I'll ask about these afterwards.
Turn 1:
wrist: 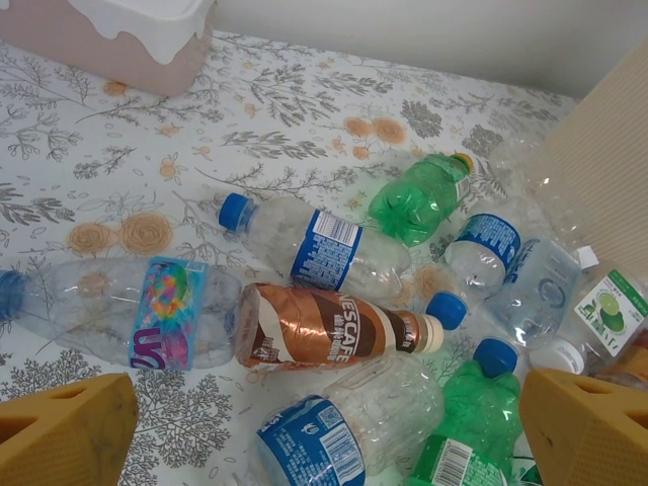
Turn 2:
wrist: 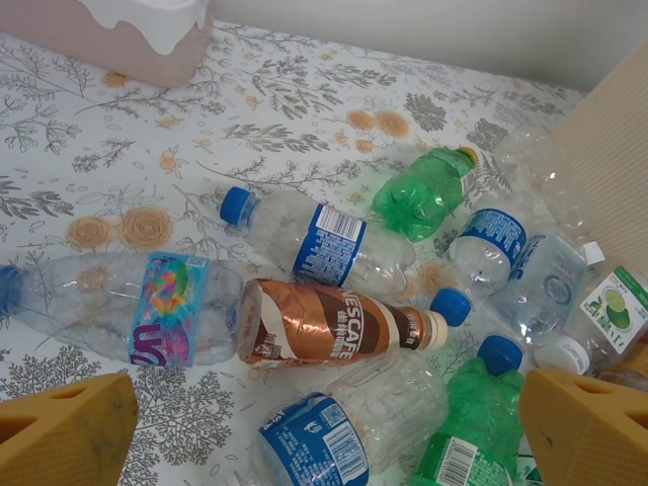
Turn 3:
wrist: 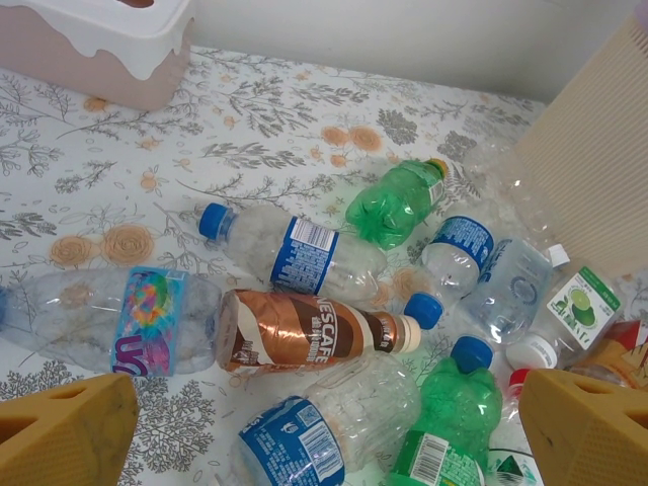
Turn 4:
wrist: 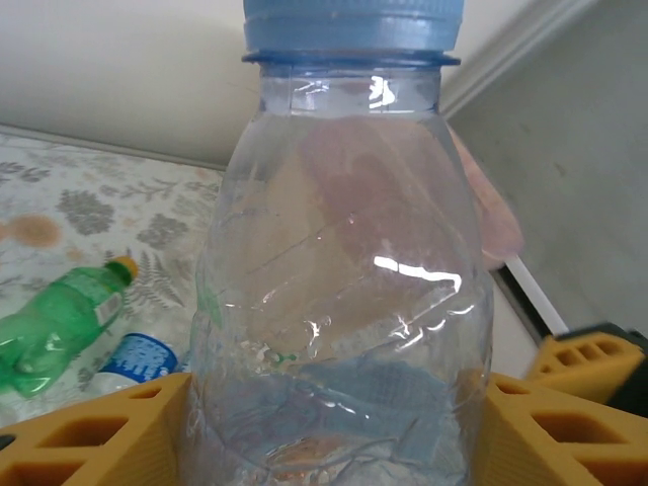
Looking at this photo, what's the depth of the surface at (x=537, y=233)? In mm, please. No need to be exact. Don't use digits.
seven hundred sixty-six millimetres
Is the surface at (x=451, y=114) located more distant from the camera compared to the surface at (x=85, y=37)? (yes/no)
yes
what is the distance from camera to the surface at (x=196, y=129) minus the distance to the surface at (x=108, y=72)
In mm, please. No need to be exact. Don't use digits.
one hundred forty-three millimetres
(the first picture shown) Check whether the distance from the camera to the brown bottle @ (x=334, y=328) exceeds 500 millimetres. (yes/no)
no
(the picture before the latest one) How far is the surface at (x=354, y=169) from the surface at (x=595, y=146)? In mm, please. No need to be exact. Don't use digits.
two hundred forty-eight millimetres
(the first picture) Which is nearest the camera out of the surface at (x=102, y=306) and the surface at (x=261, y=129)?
the surface at (x=102, y=306)
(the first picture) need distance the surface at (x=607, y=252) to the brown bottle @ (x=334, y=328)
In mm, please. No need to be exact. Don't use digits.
three hundred thirty-one millimetres
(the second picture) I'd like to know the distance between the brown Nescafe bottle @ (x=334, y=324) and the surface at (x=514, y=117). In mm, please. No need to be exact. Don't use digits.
four hundred forty-three millimetres
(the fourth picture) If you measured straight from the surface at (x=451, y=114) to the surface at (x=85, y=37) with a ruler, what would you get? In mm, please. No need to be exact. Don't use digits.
six hundred seventy-nine millimetres
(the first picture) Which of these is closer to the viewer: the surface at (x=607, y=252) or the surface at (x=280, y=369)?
the surface at (x=280, y=369)
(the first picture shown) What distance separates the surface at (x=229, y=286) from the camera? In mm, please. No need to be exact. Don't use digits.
two hundred seventy-one millimetres
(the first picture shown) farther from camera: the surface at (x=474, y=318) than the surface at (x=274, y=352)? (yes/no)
yes
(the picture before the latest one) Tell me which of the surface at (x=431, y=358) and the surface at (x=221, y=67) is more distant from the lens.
the surface at (x=221, y=67)
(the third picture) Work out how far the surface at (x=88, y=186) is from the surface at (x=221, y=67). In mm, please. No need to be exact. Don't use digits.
two hundred twenty millimetres
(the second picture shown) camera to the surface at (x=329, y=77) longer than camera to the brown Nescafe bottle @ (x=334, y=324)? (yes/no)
yes
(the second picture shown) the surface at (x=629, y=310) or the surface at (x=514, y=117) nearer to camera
the surface at (x=629, y=310)
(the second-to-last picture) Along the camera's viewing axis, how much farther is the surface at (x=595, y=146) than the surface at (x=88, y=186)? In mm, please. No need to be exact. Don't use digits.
fifty-six millimetres
